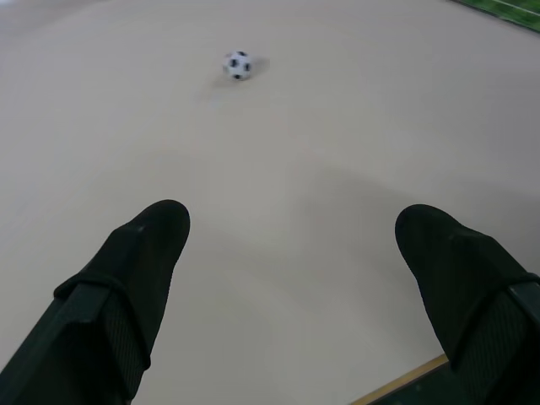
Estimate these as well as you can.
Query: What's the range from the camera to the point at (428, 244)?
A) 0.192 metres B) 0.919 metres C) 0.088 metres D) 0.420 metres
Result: C)
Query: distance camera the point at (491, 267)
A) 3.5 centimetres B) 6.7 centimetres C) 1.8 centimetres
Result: B)
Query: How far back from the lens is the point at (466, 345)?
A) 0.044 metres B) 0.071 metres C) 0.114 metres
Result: B)
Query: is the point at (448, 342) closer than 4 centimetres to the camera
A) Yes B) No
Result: B)
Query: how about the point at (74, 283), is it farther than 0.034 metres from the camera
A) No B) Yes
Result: B)
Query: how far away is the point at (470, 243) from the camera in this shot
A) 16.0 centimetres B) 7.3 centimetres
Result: B)
